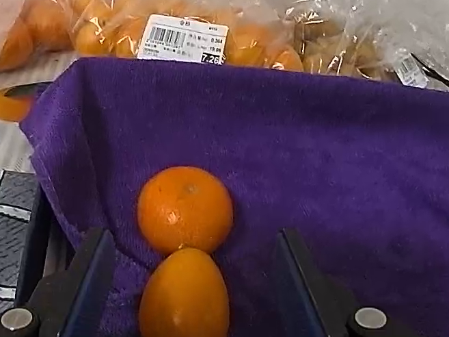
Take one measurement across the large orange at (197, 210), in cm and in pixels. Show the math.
Real size ≈ 3.9 cm
Edges: (137, 210), (232, 210)
Size in pixels = 232 - 137 = 95 px
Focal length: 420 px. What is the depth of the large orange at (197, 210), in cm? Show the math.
Depth = focal length × real size / size in pixels = 420 × 3.9 / 95 = 17.2 cm
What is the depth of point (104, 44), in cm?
28.6
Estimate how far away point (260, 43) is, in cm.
29.4
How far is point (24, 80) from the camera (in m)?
0.27
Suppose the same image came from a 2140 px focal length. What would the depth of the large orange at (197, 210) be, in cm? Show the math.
Depth = focal length × real size / size in pixels = 2140 × 3.9 / 95 = 87.9 cm
